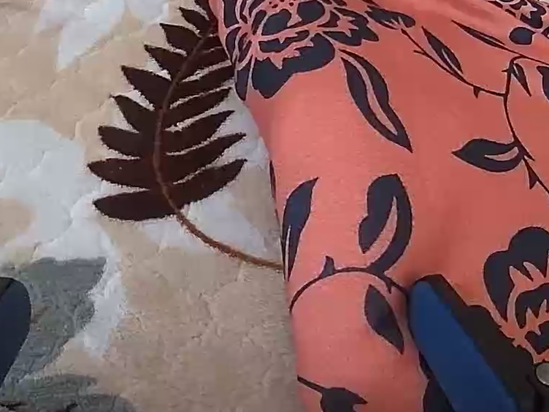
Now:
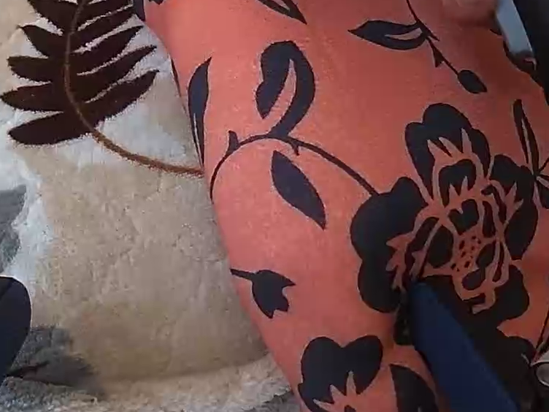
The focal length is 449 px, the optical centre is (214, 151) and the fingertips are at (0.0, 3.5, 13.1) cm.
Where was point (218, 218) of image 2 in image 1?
[299, 328]
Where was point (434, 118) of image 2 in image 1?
[521, 243]
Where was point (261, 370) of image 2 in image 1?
out of view
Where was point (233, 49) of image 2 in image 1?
[341, 176]
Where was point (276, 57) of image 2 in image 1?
[381, 191]
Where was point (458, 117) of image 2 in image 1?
[547, 238]
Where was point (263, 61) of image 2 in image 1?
[369, 195]
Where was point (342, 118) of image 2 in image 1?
[433, 253]
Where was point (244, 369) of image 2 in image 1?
out of view
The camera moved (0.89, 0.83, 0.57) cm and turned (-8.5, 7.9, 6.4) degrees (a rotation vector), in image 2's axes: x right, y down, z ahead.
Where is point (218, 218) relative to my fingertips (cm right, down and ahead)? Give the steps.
In image 1: (299, 328)
Lens distortion: too large to triangulate
Estimated depth ≈ 11.4 cm
Right of the camera = (x − centre x) × depth / focal length = (218 − 214) × 11.4 / 449 = 0.1 cm
Down from the camera = (y − centre y) × depth / focal length = (218 − 151) × 11.4 / 449 = 1.7 cm
Offset = (right, down, depth) − fingertips = (0.1, 1.7, 11.4) − (0.0, 3.5, 13.1) = (0.1, -1.8, -1.7) cm
Between the fingers? no
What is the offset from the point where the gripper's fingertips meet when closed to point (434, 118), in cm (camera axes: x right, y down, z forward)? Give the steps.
In image 1: (521, 243)
Lens distortion: too large to triangulate
Estimated depth ≈ 11.6 cm
Right of the camera ≈ 6.2 cm
Down from the camera ≈ -0.9 cm
Offset = (right, down, depth) − fingertips = (6.2, -0.9, 11.6) − (0.0, 3.5, 13.1) = (6.2, -4.4, -1.5) cm
Between the fingers? no
